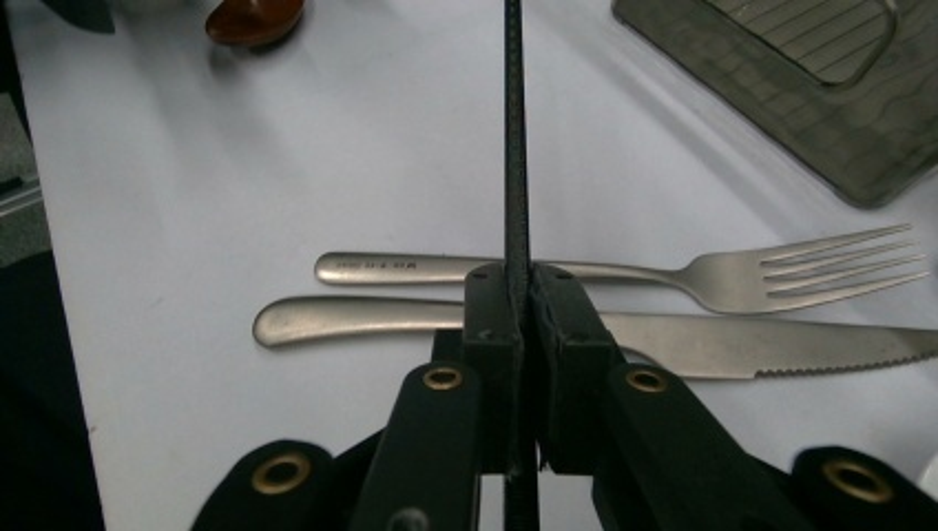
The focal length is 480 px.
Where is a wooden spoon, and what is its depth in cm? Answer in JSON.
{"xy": [248, 23], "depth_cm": 23.7}
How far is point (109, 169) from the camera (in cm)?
20.8
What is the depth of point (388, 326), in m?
0.161
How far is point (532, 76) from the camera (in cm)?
21.8
